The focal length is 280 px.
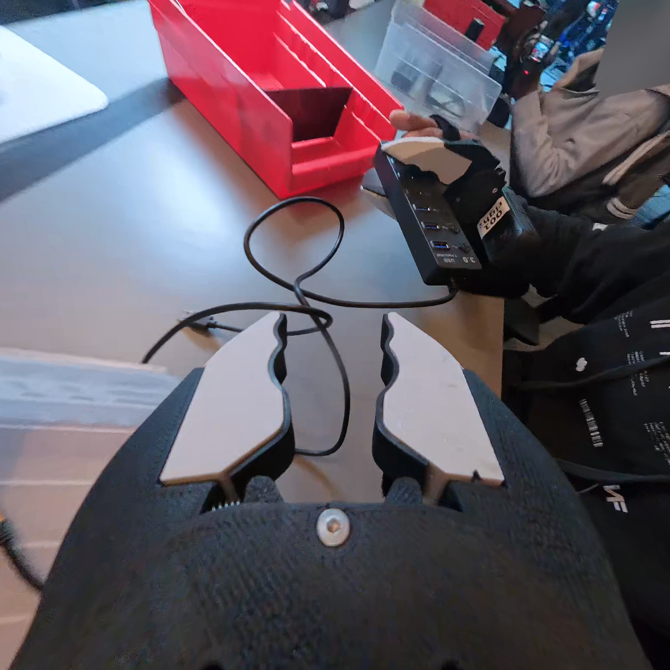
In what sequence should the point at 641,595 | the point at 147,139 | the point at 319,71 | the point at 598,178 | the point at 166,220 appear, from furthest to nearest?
the point at 598,178, the point at 319,71, the point at 147,139, the point at 166,220, the point at 641,595

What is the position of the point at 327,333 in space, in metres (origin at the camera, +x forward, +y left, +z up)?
(0.297, 0.008, 0.002)

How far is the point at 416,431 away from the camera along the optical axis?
0.236ft

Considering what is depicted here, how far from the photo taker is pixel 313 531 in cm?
4.9

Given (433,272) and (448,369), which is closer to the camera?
(448,369)

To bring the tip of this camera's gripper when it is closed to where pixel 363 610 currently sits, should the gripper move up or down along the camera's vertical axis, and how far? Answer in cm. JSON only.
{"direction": "down", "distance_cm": 4.9}

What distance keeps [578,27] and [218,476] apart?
16.172 feet

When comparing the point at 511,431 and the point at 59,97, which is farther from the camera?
the point at 59,97

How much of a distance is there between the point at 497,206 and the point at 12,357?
0.394 meters

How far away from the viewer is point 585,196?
0.832 m

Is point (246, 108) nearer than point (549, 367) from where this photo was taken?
Yes

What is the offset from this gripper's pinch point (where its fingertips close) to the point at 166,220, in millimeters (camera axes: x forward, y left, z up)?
(163, 184, 116)

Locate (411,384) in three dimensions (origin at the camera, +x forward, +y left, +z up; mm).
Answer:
(86, -24, -15)

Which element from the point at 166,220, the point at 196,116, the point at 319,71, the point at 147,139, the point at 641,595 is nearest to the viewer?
the point at 641,595

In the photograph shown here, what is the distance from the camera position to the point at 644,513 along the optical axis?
0.232 meters

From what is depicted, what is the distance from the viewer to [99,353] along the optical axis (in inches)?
9.14

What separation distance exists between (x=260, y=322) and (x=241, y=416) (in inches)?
1.93

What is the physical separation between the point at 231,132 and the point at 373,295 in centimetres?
28.5

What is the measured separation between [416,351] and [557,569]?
0.063 m

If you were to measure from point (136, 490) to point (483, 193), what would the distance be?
14.41 inches

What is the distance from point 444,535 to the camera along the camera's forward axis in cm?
4.9

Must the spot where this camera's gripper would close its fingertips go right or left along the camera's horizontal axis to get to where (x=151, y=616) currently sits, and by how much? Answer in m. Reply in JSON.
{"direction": "left", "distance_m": 0.026}

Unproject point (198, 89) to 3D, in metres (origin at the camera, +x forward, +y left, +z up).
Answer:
(0.368, 0.178, 0.322)

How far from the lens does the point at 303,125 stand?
1.380 feet

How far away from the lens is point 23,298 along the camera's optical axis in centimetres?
23.0

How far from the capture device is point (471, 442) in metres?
0.069

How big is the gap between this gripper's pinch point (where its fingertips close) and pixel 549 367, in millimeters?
353
